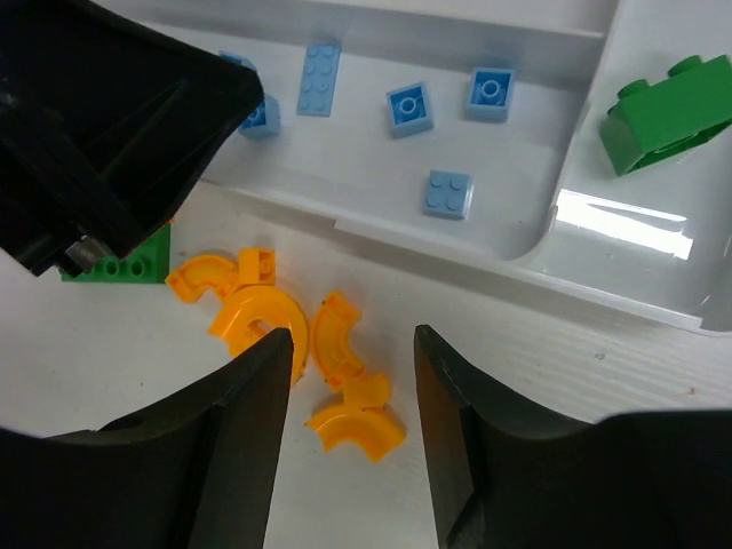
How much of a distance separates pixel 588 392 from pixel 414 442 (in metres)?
0.073

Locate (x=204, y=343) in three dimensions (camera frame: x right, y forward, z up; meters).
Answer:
(-0.082, 0.224, -0.033)

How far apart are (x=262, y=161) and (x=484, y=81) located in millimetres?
105

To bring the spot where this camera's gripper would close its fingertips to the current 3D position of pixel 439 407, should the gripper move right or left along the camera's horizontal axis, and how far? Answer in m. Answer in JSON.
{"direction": "right", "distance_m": 0.021}

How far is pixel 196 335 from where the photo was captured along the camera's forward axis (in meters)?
0.226

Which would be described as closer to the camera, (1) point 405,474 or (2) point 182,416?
(2) point 182,416

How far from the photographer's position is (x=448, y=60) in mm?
184

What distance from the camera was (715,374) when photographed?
0.531 feet

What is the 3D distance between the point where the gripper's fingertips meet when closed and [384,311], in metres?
0.051

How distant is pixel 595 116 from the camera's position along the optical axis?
0.172 meters

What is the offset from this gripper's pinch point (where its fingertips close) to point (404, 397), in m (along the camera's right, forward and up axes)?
(0.021, 0.046, -0.032)

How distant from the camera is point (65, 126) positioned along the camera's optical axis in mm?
118

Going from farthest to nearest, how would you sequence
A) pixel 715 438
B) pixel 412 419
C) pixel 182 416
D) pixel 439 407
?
1. pixel 412 419
2. pixel 439 407
3. pixel 182 416
4. pixel 715 438

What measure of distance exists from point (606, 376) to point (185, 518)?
160mm

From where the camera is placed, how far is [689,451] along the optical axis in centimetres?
3.2

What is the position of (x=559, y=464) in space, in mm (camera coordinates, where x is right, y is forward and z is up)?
(19, 44, -19)

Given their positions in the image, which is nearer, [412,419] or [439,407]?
[439,407]

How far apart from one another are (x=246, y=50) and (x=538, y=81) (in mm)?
136

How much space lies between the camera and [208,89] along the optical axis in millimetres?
152

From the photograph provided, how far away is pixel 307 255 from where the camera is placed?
0.209 meters

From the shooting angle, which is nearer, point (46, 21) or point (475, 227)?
point (46, 21)

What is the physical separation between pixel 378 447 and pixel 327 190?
0.114m

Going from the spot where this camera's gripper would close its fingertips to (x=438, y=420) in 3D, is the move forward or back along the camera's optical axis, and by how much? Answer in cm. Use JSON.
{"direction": "back", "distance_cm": 5.1}

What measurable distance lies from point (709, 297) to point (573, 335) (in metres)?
0.048

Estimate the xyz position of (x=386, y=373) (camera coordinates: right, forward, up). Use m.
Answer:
(0.008, 0.197, -0.042)

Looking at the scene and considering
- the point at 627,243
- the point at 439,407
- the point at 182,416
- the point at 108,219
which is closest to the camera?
the point at 182,416

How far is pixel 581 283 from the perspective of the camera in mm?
173
